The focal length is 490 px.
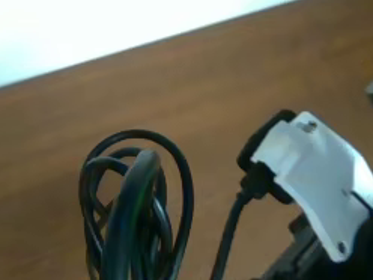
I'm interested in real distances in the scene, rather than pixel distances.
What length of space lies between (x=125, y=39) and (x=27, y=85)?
0.144 meters

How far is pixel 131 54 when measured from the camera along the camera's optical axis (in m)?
0.666

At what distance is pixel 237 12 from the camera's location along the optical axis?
70.4 centimetres

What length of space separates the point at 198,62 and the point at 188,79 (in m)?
0.031

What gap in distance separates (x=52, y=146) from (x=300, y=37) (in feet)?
1.226

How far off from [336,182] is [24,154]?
41.8 cm

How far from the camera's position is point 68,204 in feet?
1.826

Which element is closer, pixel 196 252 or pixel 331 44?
pixel 196 252

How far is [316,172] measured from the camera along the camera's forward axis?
0.267m

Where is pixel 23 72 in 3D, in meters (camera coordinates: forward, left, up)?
(0.623, 0.216, 0.089)

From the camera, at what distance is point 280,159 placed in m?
0.267

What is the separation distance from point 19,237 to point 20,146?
11.6cm

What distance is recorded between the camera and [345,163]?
275mm

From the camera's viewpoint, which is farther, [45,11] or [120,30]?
[120,30]

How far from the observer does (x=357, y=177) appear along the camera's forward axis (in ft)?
0.906

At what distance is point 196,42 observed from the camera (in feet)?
2.248

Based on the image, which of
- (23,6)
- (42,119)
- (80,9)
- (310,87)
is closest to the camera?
(23,6)

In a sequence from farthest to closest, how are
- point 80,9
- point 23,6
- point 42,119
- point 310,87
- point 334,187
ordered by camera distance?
1. point 310,87
2. point 42,119
3. point 80,9
4. point 23,6
5. point 334,187

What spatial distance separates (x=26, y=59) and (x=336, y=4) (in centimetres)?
45.1

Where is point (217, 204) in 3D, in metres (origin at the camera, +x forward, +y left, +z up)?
(0.574, -0.033, -0.074)

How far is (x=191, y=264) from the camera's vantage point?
53.8 cm

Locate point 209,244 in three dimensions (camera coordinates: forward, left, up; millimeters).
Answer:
(551, -24, -116)

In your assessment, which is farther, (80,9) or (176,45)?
(176,45)
